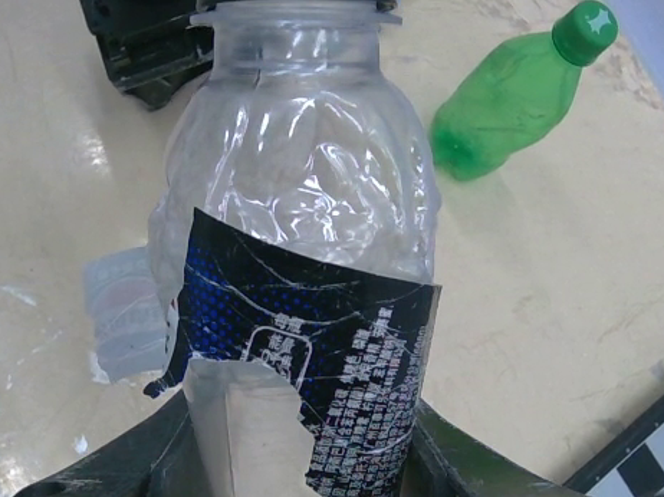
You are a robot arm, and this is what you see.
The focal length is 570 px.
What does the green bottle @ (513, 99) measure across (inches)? My estimate is 2.5 in.
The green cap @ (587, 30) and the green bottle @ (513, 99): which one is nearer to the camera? Closer: the green cap
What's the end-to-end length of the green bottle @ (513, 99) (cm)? 15.7 cm or so.
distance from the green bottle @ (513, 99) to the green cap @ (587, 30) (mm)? I get 59 mm.
